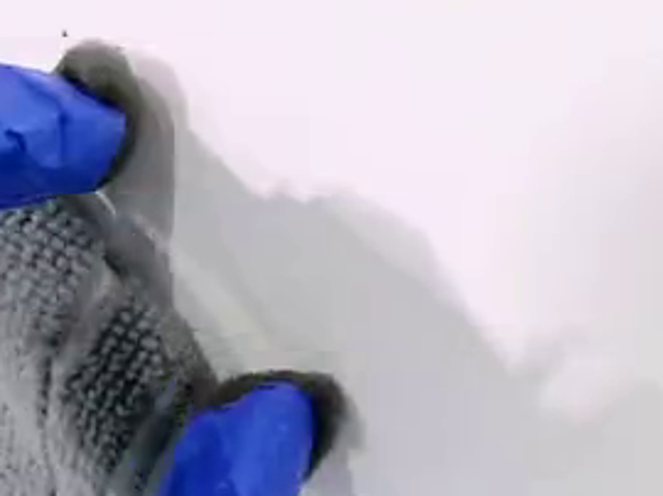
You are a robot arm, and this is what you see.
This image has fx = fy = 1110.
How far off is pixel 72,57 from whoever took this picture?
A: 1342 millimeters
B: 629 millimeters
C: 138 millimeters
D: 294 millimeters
C: 138 millimeters
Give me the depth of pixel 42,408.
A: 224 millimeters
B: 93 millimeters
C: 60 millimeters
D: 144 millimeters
D: 144 millimeters
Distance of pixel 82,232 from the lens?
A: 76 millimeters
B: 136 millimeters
B: 136 millimeters
